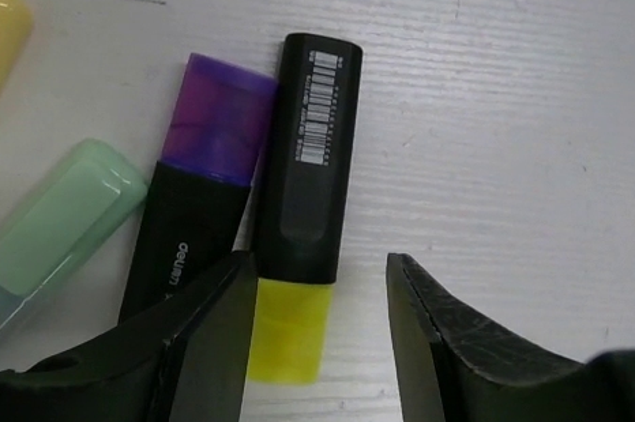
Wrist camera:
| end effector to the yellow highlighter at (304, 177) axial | 2.3 centimeters |
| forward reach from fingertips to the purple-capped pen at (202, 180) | 1.7 centimeters |
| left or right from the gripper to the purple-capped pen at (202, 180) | left |
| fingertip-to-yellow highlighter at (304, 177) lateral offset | left by 0.5 centimeters |
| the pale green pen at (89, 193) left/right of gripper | left |
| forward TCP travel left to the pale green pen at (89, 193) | 1.1 centimeters |
